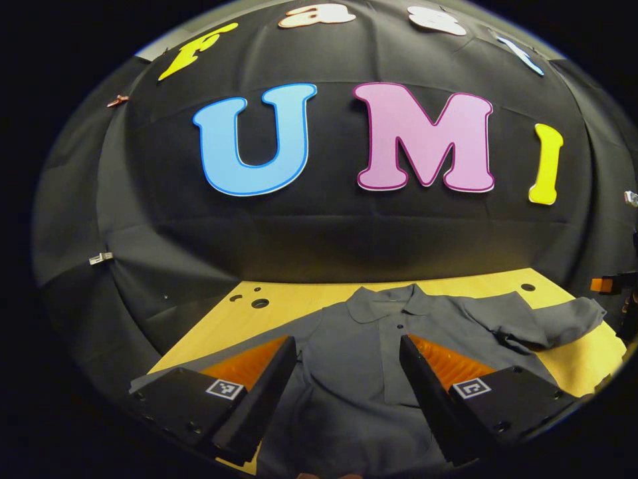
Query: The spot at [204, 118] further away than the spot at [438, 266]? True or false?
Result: false
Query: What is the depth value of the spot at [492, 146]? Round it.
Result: 36 cm
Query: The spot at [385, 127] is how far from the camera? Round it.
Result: 40 cm
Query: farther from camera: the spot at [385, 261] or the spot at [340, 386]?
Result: the spot at [385, 261]
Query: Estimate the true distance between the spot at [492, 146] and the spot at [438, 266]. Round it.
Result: 43 cm
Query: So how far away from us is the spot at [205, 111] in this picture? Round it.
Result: 42 cm
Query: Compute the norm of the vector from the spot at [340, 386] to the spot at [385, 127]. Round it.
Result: 58 cm
